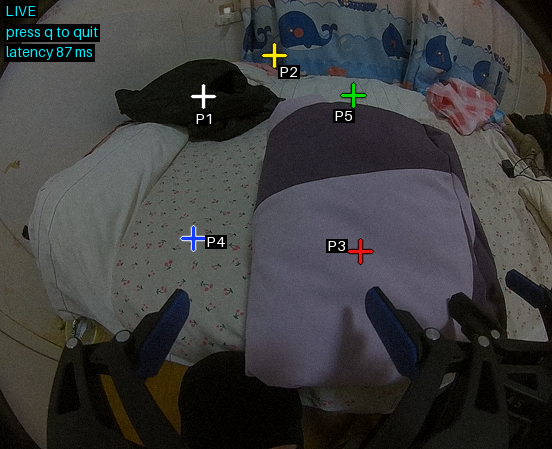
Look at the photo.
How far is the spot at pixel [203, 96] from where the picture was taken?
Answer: 51.7 cm
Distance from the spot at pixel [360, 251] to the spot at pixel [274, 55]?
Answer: 121.2 cm
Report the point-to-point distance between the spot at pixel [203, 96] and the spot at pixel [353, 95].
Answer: 60.0 cm
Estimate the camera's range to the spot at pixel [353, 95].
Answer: 71.8 cm
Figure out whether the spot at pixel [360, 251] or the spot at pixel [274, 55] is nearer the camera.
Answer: the spot at pixel [360, 251]
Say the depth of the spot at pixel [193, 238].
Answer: 34.7 cm
